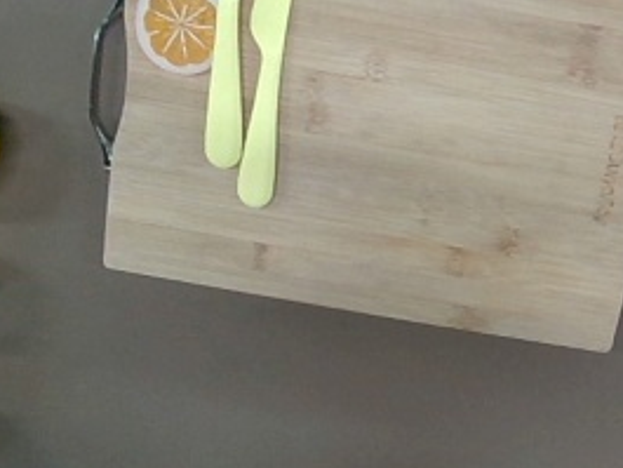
**Question:** Tell me how far into the scene the surface at <382, 137> sits, measured from the camera. Tell me briefly.
**Answer:** Somewhere near 21.5 inches.

**Question:** I want to know how far the surface at <177, 339> is from the surface at <384, 224>. Answer in a sentence.
**Answer:** That's roughly 6.2 inches.

**Question:** Range to the surface at <344, 337>? Answer in a sentence.
**Answer:** The camera is 23.5 inches from the surface at <344, 337>.

